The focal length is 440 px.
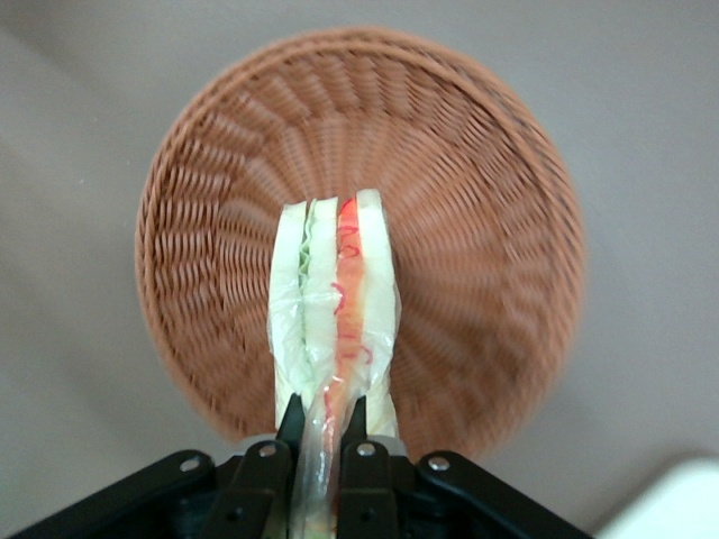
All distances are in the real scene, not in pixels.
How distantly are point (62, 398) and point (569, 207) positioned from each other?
0.45 metres

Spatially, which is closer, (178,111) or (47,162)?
(178,111)

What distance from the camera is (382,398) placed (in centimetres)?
13.9

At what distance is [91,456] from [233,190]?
28.6 cm

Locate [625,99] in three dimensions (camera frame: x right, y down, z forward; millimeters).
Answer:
(171, -115, 282)

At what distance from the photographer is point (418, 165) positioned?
29.9cm

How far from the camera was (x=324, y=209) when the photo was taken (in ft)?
0.61

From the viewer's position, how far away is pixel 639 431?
30.5 centimetres

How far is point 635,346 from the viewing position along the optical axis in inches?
11.77

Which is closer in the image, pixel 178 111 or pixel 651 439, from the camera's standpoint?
pixel 651 439

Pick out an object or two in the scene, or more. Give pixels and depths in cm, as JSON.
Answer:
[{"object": "sandwich", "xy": [335, 303], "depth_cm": 15.4}, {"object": "round reddish-brown wicker basket", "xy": [472, 225], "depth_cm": 29.7}]

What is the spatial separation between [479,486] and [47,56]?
45.0 centimetres

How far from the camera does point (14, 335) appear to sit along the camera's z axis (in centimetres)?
40.0

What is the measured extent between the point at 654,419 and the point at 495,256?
16.0 cm

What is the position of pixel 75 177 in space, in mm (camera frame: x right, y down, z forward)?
(-244, -83, 368)

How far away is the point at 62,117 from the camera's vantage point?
363 millimetres

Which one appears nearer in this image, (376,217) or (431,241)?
(376,217)

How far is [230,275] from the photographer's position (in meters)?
0.34
